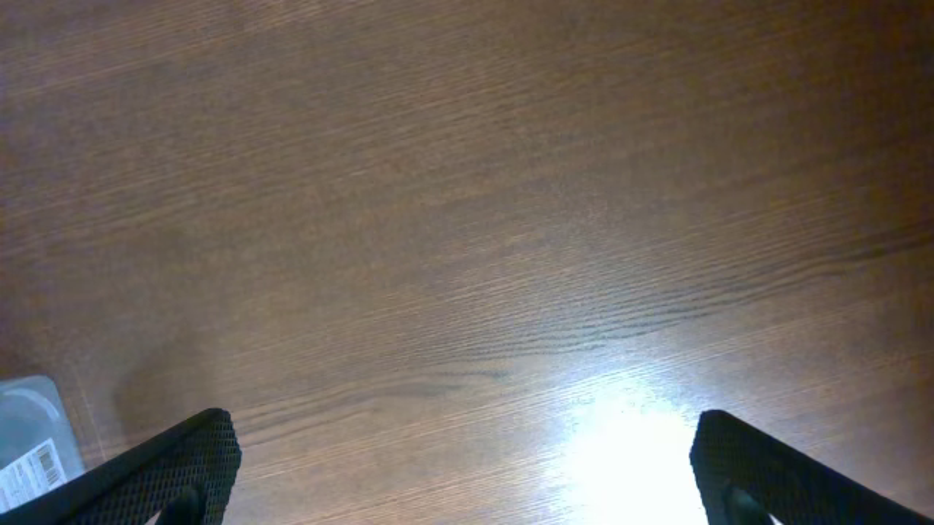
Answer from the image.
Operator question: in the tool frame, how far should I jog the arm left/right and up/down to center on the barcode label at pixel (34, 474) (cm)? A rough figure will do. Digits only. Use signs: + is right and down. (-27, 18)
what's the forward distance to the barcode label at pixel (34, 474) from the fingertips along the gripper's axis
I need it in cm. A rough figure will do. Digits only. 14
